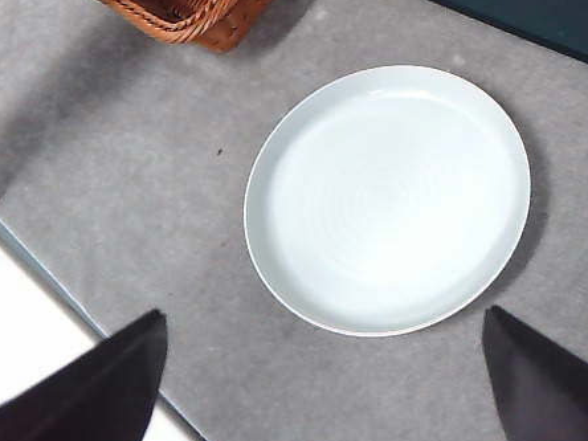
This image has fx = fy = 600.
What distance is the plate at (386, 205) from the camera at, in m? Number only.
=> 0.388
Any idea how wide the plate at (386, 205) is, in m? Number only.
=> 0.184
